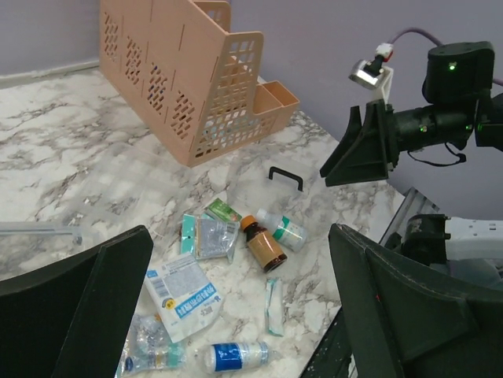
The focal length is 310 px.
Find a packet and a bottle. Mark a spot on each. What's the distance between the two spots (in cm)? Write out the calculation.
Packet: at (187, 301), depth ≈ 42.2 cm
Bottle: at (291, 234), depth ≈ 55.0 cm
Offset across the image ≈ 17.5 cm
Depth offset = 55.0 - 42.2 = 12.8 cm
Straight-line distance = √(offset across the image² + depth offset²) = √(17.5² + 12.8²) = 21.7 cm
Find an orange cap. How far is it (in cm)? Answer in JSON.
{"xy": [247, 220], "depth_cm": 53.7}
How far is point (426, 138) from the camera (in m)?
0.41
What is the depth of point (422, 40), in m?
0.67
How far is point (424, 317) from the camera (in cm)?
6.9
